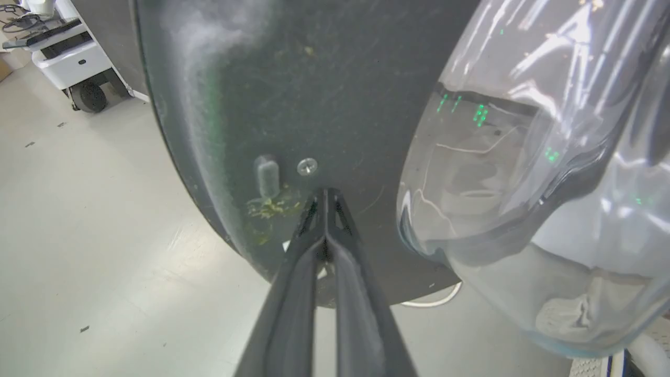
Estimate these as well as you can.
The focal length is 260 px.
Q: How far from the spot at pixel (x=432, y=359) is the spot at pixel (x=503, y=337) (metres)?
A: about 0.142 metres
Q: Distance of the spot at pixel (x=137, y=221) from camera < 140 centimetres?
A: yes
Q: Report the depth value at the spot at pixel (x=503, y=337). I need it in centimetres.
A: about 46.9 centimetres
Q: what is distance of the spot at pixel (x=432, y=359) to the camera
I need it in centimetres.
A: about 46.8 centimetres
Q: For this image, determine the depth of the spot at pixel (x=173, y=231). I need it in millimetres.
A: about 781 millimetres
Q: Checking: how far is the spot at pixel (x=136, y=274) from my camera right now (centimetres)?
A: about 69.2 centimetres
